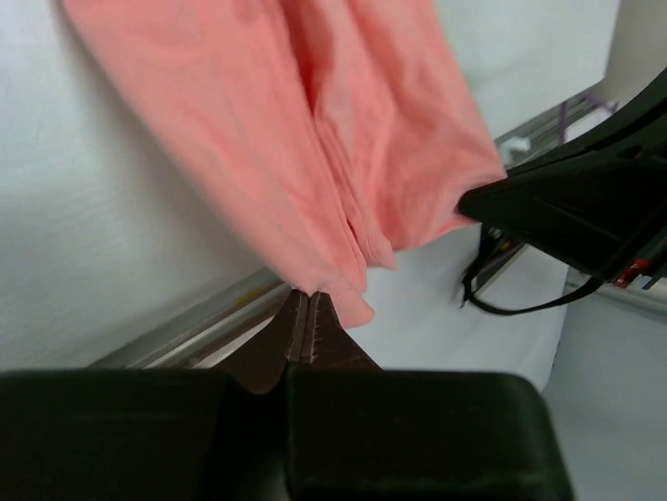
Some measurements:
Can you tell how far the spot at pixel x=266, y=239 is from the camera?
Options: 37.0 cm | 9.2 cm | 18.5 cm
Answer: 18.5 cm
Between the spot at pixel x=476, y=336 and the spot at pixel x=186, y=359, what's the distance?
Options: 14.6 cm | 8.9 cm | 38.9 cm | 23.8 cm
Answer: 38.9 cm
depth from camera for the spot at pixel x=476, y=336
Options: 105.5 cm | 49.8 cm
Answer: 49.8 cm
Range to the spot at pixel x=186, y=359?
Options: 38.6 cm | 20.9 cm
Answer: 20.9 cm
distance camera the spot at pixel x=589, y=314
Options: 119.4 cm | 72.5 cm | 44.0 cm
Answer: 72.5 cm
Which is nearer to us in this shot, the spot at pixel x=112, y=201 or the spot at pixel x=586, y=450?
Options: the spot at pixel x=112, y=201 | the spot at pixel x=586, y=450
Answer: the spot at pixel x=112, y=201
does the spot at pixel x=163, y=210 sit further than 10 cm away from the lens
Options: Yes | No
Answer: Yes
